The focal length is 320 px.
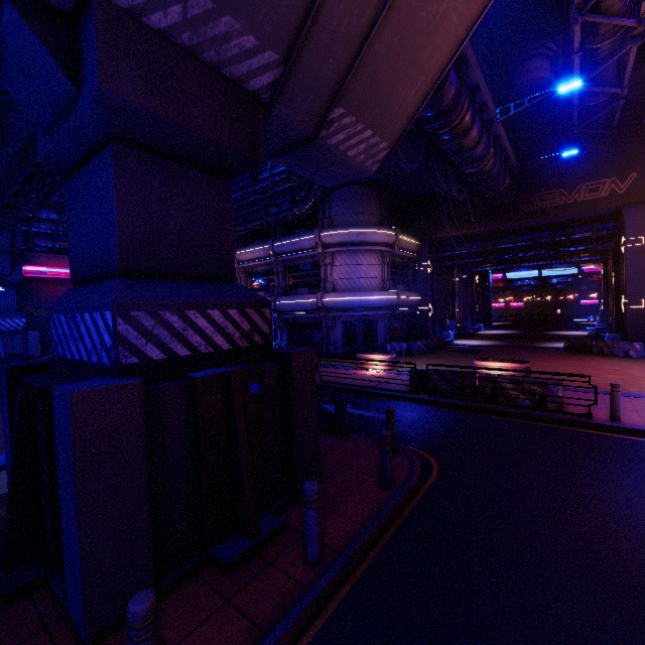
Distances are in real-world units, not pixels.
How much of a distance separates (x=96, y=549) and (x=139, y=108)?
17.7 ft

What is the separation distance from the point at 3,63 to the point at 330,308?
19.8 meters

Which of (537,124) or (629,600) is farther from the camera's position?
(537,124)

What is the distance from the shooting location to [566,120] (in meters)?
21.7

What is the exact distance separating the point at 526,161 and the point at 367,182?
35.0 ft

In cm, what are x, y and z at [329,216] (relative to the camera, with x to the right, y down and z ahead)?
(48, -785, 2380)

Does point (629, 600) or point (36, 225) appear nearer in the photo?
point (629, 600)

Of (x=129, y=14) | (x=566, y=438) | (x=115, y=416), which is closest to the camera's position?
(x=115, y=416)

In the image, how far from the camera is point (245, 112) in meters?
5.75

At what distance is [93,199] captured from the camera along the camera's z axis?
4.92 m

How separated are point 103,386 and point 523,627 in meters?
5.39

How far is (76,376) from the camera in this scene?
4.79m

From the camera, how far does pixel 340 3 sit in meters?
5.69

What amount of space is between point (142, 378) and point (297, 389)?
265 cm

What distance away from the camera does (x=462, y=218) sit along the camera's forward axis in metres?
25.7

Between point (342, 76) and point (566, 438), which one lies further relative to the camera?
point (566, 438)

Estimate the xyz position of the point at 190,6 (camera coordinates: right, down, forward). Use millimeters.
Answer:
(-1859, -4466, 4559)

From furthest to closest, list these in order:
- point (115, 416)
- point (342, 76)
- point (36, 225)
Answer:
point (36, 225) > point (342, 76) > point (115, 416)

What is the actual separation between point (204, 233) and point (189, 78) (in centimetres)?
228

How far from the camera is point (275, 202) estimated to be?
73.9ft

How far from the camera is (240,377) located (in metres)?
5.05

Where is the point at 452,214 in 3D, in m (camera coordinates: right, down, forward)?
(10.50, -8.78, 26.14)

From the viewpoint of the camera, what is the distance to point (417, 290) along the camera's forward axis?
2841 cm
